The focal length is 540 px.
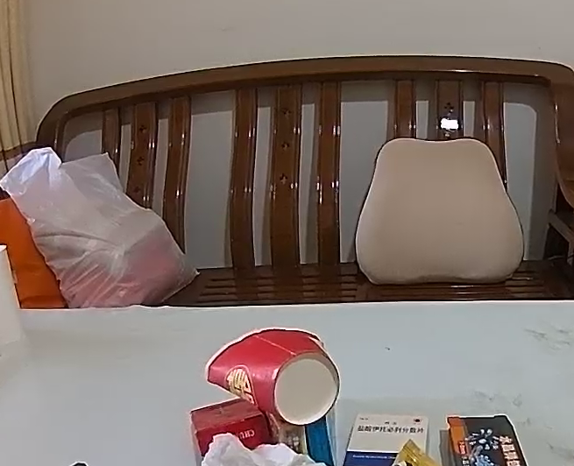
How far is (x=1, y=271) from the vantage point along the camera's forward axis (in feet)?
2.23

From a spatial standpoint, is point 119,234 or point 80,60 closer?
point 119,234

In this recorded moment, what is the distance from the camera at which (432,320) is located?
609mm

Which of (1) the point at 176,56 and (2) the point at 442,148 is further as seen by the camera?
(1) the point at 176,56

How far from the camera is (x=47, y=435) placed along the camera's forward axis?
0.48 m

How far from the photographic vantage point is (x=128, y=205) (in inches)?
53.83

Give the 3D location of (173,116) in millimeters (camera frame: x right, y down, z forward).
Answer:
(-362, -364, 1627)

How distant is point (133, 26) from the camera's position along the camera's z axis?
1.60 meters

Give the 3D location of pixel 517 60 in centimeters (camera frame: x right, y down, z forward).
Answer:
(61.1, -51.5, 138.6)

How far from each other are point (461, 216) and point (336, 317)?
0.73 meters

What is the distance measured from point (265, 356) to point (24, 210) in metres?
1.04

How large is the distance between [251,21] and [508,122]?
812 mm

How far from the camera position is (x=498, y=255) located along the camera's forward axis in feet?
4.08

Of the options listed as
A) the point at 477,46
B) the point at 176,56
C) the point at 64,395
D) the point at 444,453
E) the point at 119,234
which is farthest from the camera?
the point at 176,56

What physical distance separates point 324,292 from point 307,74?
2.051 ft

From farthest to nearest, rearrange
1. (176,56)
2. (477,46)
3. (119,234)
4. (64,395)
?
(176,56) > (477,46) > (119,234) > (64,395)

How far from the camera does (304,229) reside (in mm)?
1525

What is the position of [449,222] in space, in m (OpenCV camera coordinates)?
(0.389, -0.029, 1.270)

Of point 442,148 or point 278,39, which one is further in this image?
point 278,39

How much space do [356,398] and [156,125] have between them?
4.460 feet

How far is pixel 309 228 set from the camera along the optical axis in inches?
59.82

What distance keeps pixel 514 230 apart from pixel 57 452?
3.758 feet

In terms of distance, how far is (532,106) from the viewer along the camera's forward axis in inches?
55.89
